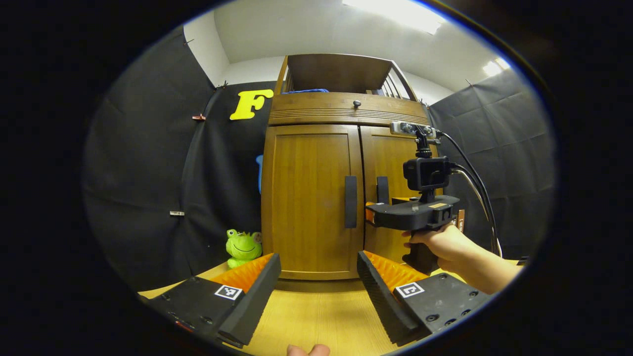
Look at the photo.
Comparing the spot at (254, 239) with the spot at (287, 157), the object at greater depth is the spot at (254, 239).
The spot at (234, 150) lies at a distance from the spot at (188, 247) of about 31.1 in.
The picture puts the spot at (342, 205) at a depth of 16.4 in.
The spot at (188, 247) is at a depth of 26.7 in.
